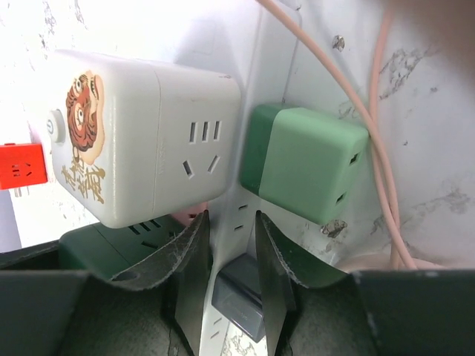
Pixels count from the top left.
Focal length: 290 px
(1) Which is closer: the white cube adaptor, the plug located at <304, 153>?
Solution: the white cube adaptor
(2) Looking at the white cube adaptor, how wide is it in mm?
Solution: around 72mm
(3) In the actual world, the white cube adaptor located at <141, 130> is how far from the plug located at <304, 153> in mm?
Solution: around 61mm
